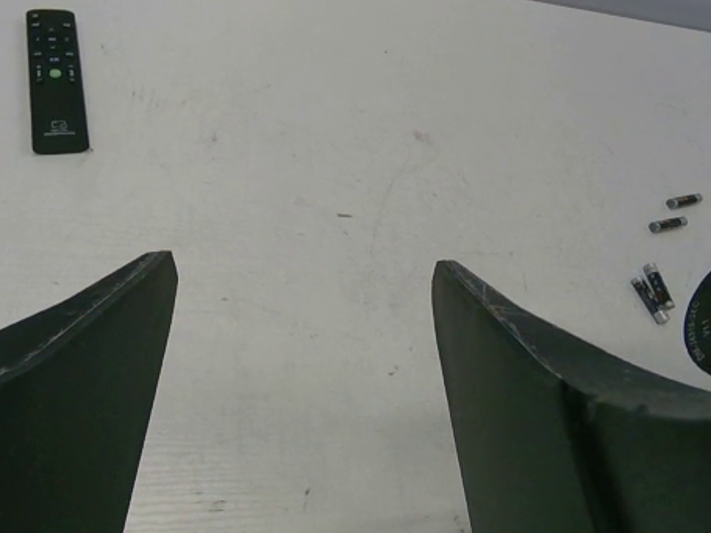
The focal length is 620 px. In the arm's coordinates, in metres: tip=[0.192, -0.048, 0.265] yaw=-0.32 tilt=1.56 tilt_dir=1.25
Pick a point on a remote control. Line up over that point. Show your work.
Remote control: at (60, 125)
Where the gripper would land: (192, 501)
Offset right in the image: about -0.138 m
Offset up in the image: about 0.247 m
Image right, in the arm's axes = (cos(yaw), sin(yaw)) = (cos(-0.32), sin(-0.32)) = (0.949, -0.315)
Image up, in the arm's axes = (-sin(yaw), cos(yaw)) = (0.315, 0.949)
Move = offset right * image right + offset up * image up = -0.138 * (0.949, -0.315) + 0.247 * (0.315, 0.949) = (-0.053, 0.278) m
Target = tip + move = (0.192, -0.048) + (-0.053, 0.278) = (0.139, 0.230) m
Length of the move = sqrt((-0.053)^2 + 0.278^2) = 0.283 m
Lined up to begin with (within 0.02 m)? 0.283 >= 0.02, so no
